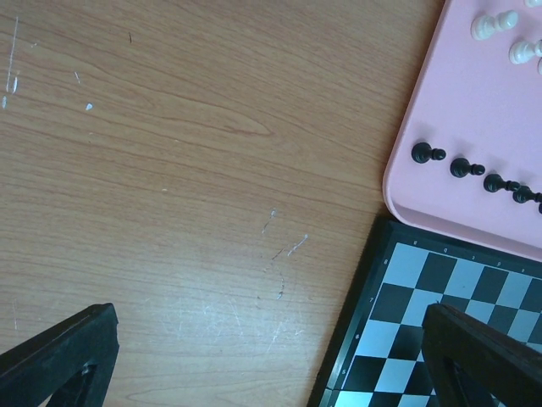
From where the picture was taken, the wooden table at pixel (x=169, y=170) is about 20.5 centimeters away.
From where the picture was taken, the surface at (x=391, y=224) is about 24.4 centimeters away.
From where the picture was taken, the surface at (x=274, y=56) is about 20.7 centimeters away.
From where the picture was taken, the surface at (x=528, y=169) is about 28.6 centimeters away.
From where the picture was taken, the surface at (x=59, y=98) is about 18.0 centimeters away.
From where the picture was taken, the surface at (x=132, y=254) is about 21.0 centimeters away.
